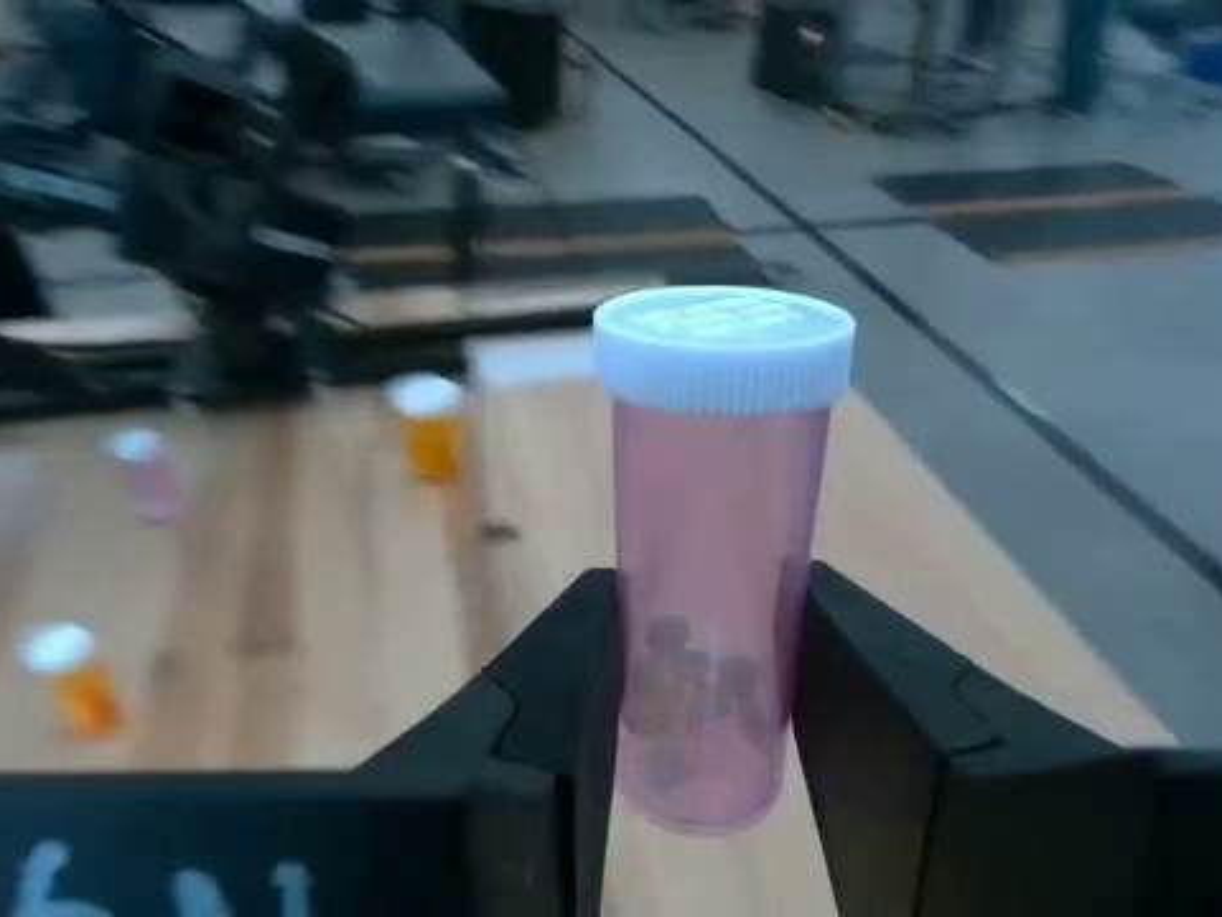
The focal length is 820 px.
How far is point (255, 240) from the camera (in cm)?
48.5
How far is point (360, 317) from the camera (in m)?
0.805
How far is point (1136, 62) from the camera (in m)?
4.729
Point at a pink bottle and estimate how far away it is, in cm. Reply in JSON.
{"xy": [724, 357], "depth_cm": 8.4}
